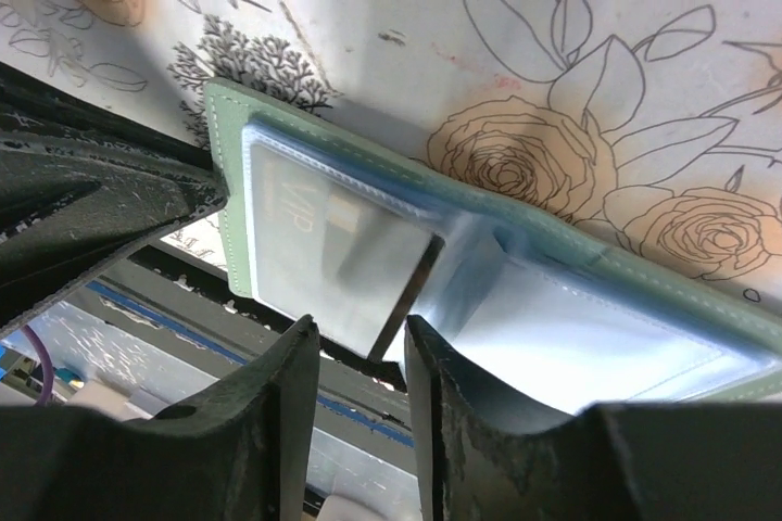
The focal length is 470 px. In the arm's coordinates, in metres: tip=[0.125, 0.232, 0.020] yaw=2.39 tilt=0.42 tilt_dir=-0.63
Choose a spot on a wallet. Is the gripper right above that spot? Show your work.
Wallet: pixel (367, 243)
Where the gripper would land: (372, 302)
Gap right in the image ≈ -0.002 m
Gap up in the image ≈ 0.028 m
Image right, in the arm's axes = (cos(yaw), sin(yaw)) = (cos(2.39), sin(2.39)) = (-0.731, 0.683)
Image up, in the arm's axes = (-sin(yaw), cos(yaw)) = (-0.683, -0.731)
Move = gap right · image right + gap up · image up = -0.002 · (-0.731, 0.683) + 0.028 · (-0.683, -0.731) = (-0.018, -0.022) m
Goal = tip + move = (0.125, 0.232) + (-0.018, -0.022) = (0.107, 0.210) m
Distance to move = √((-0.018)² + (-0.022)²) = 0.028 m
Lined up (within 0.02 m)? 0.028 ≥ 0.02, so no
